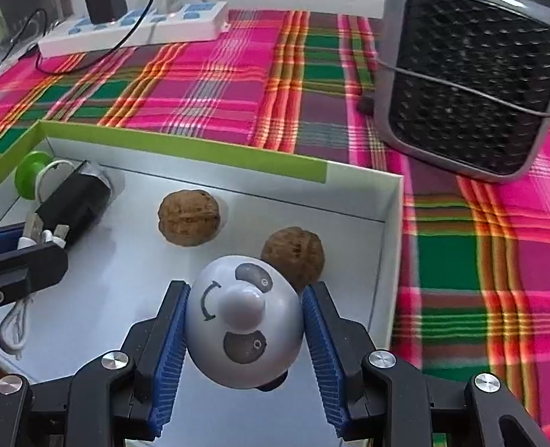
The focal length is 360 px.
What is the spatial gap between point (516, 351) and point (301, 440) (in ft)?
0.37

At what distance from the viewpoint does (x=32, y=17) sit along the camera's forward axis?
1.376 ft

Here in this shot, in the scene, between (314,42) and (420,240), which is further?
(314,42)

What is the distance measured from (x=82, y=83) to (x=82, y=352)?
0.932ft

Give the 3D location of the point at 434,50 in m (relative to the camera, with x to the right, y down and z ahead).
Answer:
(0.087, -0.090, 0.163)

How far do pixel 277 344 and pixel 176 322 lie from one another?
0.03 meters

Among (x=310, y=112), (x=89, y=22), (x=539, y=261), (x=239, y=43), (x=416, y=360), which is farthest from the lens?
(x=89, y=22)

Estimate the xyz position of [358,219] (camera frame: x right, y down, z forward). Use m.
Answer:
(0.045, -0.002, 0.190)

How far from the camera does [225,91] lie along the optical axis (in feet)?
0.92

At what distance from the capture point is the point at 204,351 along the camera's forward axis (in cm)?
10.2

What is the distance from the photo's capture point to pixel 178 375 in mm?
91

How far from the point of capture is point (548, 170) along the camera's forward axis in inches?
8.75

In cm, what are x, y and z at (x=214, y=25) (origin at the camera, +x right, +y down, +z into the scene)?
(-6.2, -21.4, 34.5)

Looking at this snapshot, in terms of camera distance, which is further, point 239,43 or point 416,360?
point 239,43

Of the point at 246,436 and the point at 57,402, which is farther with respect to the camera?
the point at 246,436

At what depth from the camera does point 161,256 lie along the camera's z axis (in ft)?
0.59

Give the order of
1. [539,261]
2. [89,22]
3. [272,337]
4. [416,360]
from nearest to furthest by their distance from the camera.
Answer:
[272,337] < [416,360] < [539,261] < [89,22]

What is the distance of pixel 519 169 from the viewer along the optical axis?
183 mm

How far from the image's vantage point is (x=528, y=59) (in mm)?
139

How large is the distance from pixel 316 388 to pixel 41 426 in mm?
107

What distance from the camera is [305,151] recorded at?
230mm

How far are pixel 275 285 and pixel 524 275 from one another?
151mm

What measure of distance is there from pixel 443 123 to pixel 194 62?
23.5 cm
